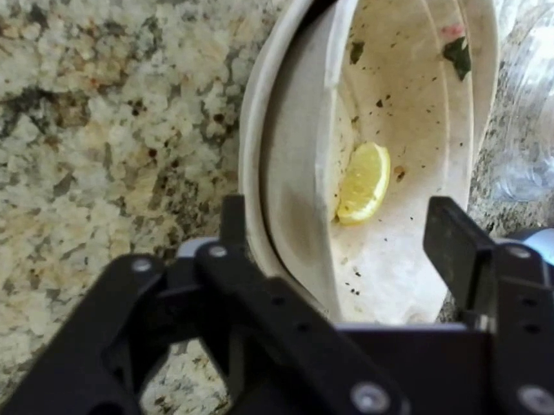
Q1. how wide would u say the lemon wedge at pixel (364, 183) is
1) 15 mm 2) 29 mm 3) 8 mm 4) 55 mm
A1. 2

Q2. Length of the lemon wedge at pixel (364, 183) (longest side)?
1) 34 mm 2) 95 mm 3) 20 mm 4) 56 mm
A2. 4

